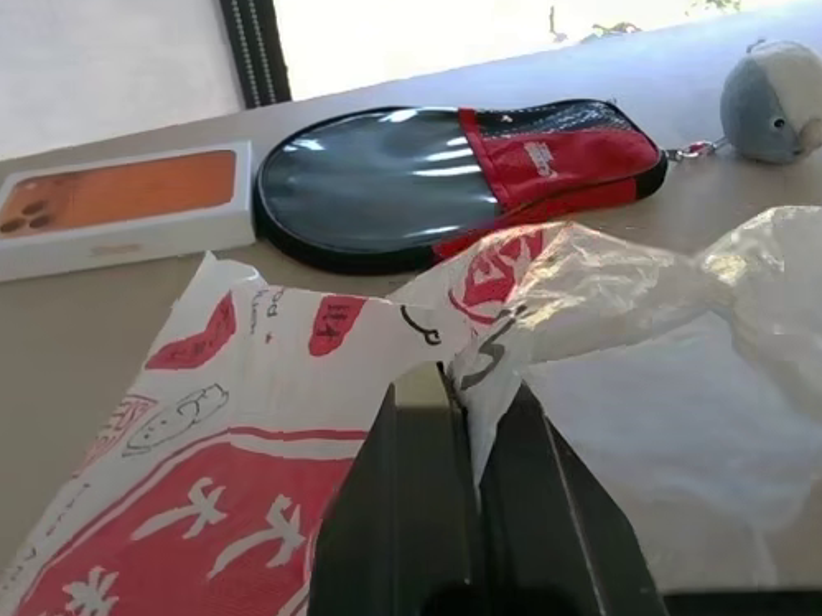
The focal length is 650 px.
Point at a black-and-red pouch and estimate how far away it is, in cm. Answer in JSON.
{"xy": [439, 178], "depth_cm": 43.3}
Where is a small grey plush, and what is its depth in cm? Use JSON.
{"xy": [778, 102], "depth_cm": 39.3}
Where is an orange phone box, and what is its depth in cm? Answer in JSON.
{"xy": [117, 211], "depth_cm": 42.6}
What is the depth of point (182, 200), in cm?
42.8
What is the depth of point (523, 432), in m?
0.073
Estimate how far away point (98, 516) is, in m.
0.141
